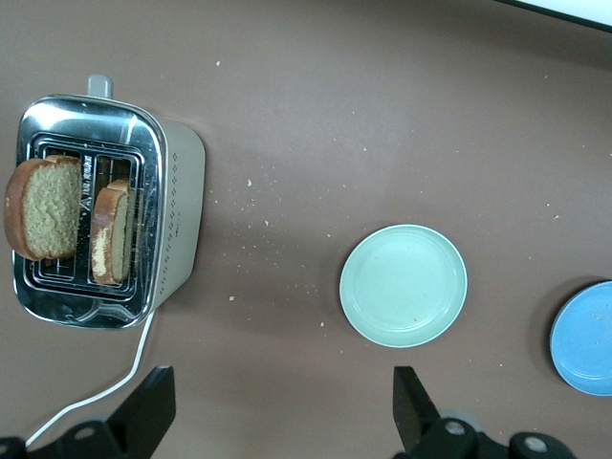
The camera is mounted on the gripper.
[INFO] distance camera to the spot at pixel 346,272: 57 cm.
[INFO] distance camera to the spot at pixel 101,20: 52 cm.
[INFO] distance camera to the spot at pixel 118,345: 60 cm.
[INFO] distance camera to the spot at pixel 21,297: 40 cm.
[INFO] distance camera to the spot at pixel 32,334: 60 cm.
